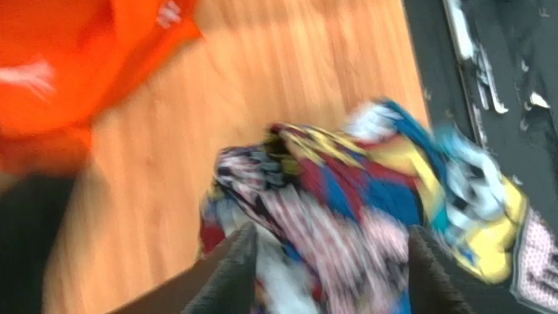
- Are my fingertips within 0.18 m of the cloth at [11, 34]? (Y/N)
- N
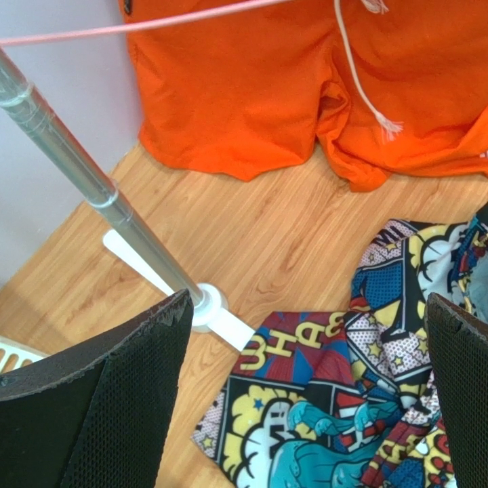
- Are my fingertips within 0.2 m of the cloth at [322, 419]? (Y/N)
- N
